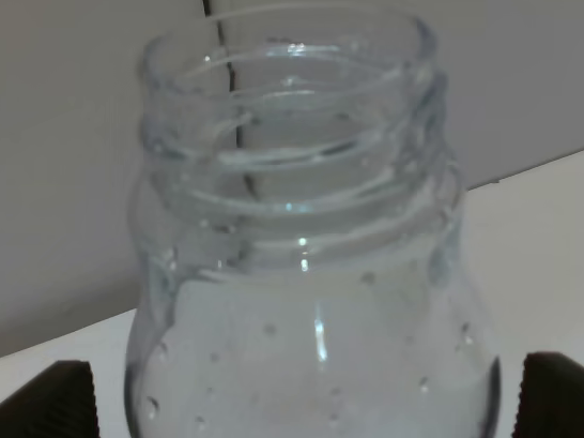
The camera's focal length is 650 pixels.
sensor-to-spot at pixel (146, 336) distance: 25.4 centimeters
estimated depth of the spot at pixel (483, 312): 25.2 centimeters
depth to the spot at pixel (449, 428): 20.6 centimeters
deeper of the spot at pixel (358, 307) and the spot at pixel (475, 399): the spot at pixel (358, 307)
the spot at pixel (101, 365) depth from viewpoint: 24.3 centimeters
